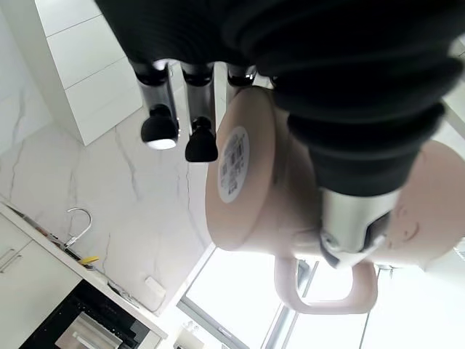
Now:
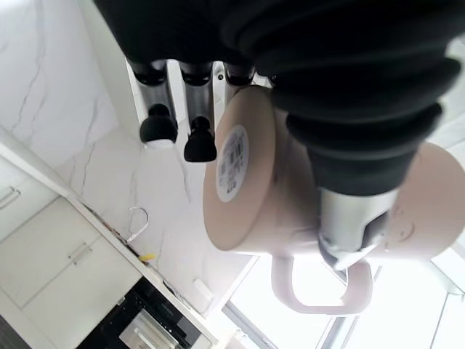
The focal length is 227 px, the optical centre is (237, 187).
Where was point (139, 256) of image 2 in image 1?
[80, 259]
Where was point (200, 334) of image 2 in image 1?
[149, 330]
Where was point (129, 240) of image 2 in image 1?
[69, 243]
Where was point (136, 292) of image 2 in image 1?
[76, 296]
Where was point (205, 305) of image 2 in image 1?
[158, 302]
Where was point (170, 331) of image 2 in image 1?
[114, 331]
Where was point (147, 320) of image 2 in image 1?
[87, 323]
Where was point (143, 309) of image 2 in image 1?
[82, 312]
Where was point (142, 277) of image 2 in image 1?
[82, 280]
